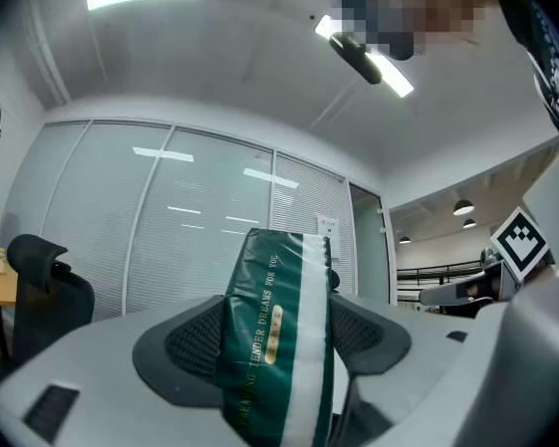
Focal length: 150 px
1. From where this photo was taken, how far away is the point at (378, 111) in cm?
Depth: 199 cm.
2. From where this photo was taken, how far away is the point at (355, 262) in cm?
165 cm.
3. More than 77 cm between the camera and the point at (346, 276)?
yes
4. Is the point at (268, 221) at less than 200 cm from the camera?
yes
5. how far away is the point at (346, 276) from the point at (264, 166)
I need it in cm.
Approximately 148 cm.
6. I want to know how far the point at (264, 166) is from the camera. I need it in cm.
Roughly 149 cm.
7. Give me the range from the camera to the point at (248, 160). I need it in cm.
The point at (248, 160) sits about 143 cm away.
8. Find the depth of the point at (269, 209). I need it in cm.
It's 138 cm away.
